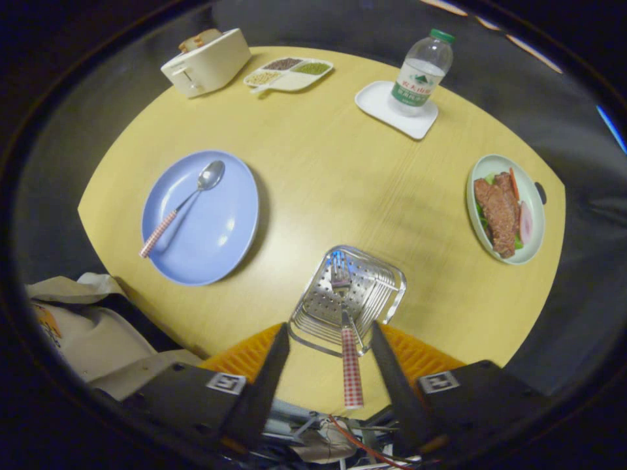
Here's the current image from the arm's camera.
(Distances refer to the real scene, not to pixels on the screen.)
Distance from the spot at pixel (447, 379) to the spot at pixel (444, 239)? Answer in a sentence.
Measured point to point, the spot at pixel (444, 239) and the spot at pixel (447, 379) are 0.259 metres apart.
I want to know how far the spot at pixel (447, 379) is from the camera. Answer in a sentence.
The camera sees the spot at pixel (447, 379) at a depth of 0.053 metres.
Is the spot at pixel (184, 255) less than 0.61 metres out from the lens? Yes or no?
yes
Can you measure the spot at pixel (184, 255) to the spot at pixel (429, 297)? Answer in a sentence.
The segment joining the spot at pixel (184, 255) and the spot at pixel (429, 297) has a length of 0.367 metres.
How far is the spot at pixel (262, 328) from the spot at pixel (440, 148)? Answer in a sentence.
Taking depth into account, the spot at pixel (262, 328) and the spot at pixel (440, 148) are 0.423 metres apart.
